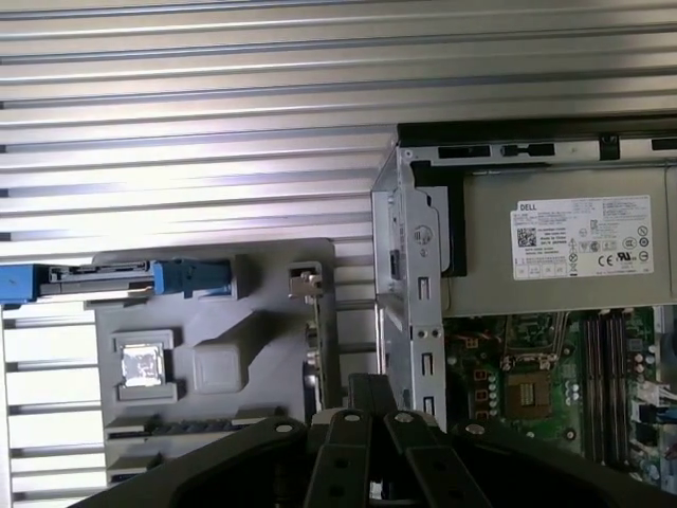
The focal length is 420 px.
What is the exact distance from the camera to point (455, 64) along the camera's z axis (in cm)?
37.5

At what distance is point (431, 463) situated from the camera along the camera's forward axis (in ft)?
0.288

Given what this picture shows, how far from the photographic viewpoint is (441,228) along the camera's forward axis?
0.685 ft

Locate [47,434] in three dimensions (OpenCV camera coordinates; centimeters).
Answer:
(-26.8, 16.1, 37.9)

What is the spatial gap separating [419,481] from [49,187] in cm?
42.1

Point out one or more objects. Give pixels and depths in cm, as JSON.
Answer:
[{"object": "ram", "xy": [181, 427], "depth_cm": 36.5}]

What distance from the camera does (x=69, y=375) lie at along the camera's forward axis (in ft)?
1.241

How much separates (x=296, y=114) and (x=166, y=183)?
133mm

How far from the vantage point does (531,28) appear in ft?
1.224

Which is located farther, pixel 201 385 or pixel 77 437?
pixel 77 437

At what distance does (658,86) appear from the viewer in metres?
0.372

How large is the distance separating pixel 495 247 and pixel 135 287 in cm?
19.5

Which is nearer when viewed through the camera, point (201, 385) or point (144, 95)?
point (201, 385)

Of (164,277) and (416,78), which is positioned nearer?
(164,277)

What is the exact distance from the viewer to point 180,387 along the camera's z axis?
0.370 metres

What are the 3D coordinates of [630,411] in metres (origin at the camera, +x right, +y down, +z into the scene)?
(0.259, 0.136, 0.367)

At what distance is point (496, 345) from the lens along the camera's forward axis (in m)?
0.364

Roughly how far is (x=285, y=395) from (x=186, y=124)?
25.9 cm
